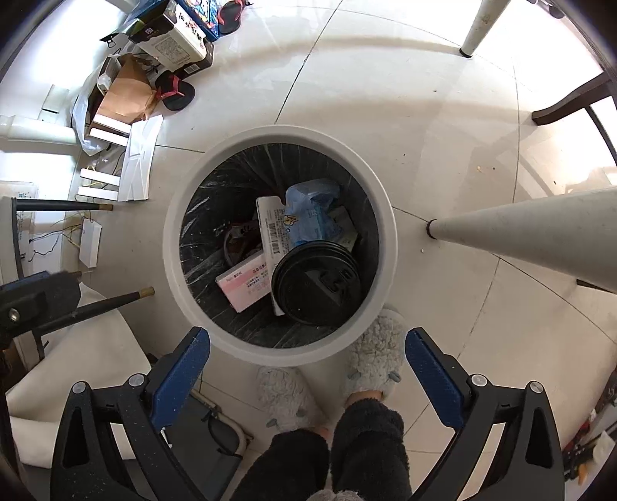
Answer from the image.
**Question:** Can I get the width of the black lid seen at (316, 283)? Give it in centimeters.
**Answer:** Close to 8.3 centimeters.

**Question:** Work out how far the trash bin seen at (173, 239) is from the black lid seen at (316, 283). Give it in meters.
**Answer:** They're about 0.169 meters apart.

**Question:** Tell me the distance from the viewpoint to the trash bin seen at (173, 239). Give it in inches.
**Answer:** 9.6 inches.

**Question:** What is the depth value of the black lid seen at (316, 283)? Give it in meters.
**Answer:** Roughly 0.217 meters.

